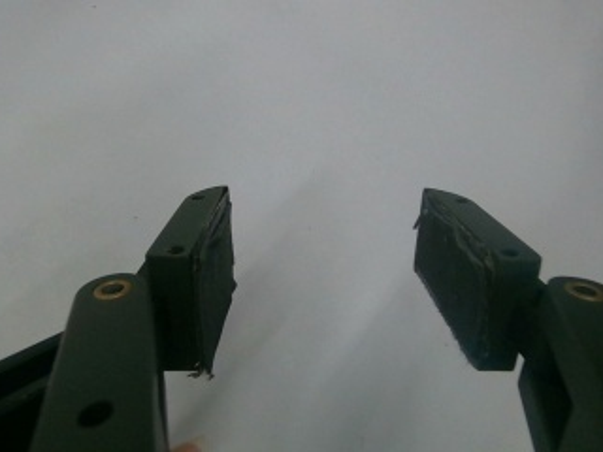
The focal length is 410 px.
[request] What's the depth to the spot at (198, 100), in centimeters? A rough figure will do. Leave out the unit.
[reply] 16
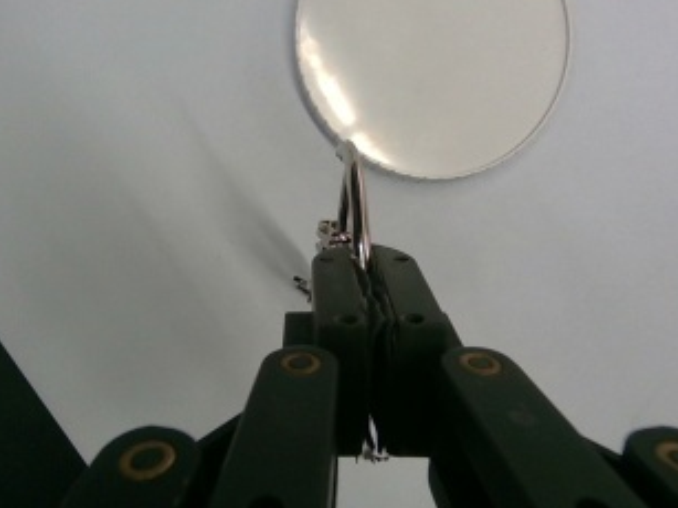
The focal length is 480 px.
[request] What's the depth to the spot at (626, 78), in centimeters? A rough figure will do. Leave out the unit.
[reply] 32
